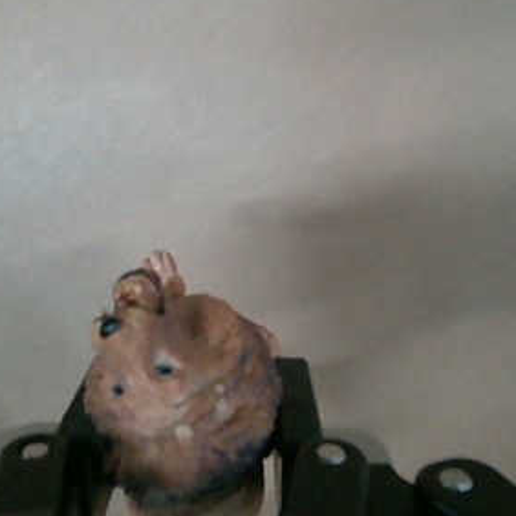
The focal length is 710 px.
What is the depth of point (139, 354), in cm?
10.8
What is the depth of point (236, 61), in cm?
22.0
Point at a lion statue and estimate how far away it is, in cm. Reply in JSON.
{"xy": [178, 396], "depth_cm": 10.8}
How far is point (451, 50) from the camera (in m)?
0.211
